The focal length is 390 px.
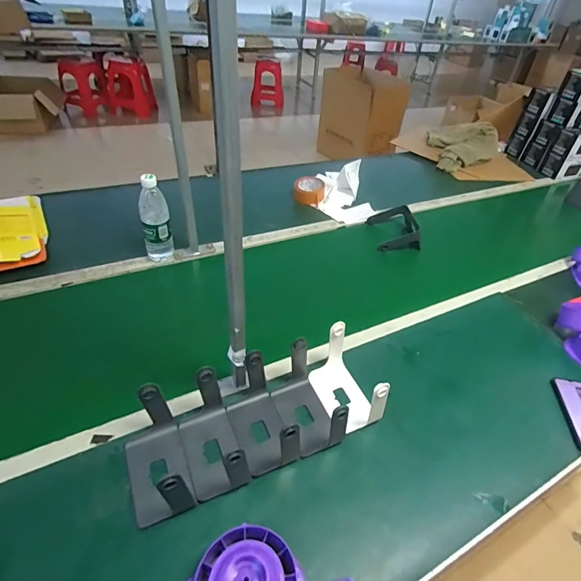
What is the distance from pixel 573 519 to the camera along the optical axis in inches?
53.94

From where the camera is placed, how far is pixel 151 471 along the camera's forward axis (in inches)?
25.75

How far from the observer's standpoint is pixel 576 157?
5.627 feet

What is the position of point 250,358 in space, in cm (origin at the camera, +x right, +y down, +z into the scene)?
(-6.8, 11.5, 68.0)

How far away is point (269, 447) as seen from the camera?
69.0 centimetres

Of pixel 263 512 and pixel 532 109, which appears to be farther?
pixel 532 109

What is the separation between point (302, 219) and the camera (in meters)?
1.389

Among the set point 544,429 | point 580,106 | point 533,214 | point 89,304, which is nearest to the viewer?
point 544,429

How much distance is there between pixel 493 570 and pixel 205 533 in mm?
1123

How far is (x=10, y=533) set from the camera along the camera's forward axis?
599 mm

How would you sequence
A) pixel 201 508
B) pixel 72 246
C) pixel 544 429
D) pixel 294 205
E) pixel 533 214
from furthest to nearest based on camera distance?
1. pixel 533 214
2. pixel 294 205
3. pixel 72 246
4. pixel 544 429
5. pixel 201 508

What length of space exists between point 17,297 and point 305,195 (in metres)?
0.868

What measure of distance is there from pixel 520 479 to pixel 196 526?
546 mm

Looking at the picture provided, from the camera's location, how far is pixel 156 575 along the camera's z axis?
1.808ft

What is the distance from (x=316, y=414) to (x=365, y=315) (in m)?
0.704

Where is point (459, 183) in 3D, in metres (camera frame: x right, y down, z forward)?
(0.786, -0.498, 1.727)

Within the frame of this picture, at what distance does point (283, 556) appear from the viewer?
0.534 metres

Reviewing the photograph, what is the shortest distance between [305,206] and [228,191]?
3.024ft

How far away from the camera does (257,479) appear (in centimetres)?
65.0

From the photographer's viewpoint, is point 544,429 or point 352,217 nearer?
point 544,429

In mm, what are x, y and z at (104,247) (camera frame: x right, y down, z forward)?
(-592, -141, 1279)

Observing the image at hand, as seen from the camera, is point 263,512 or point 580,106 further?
point 580,106

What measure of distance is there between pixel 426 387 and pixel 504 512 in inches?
9.58
